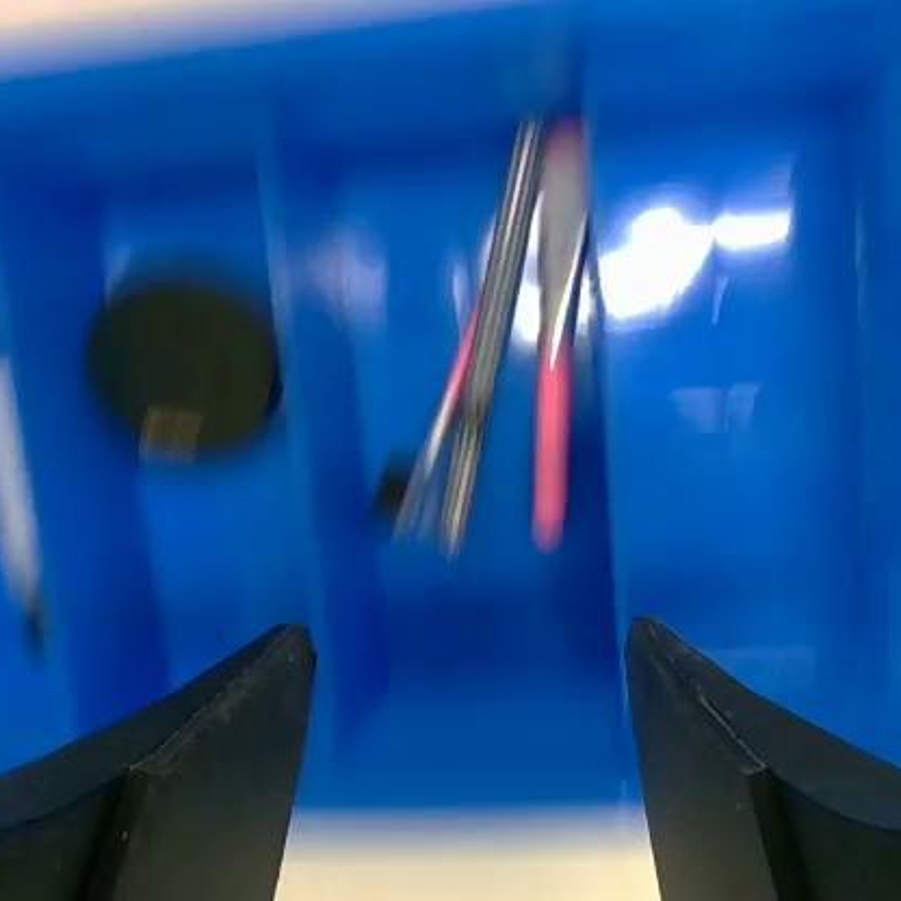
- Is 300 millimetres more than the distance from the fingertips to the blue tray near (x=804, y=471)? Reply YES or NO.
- YES.
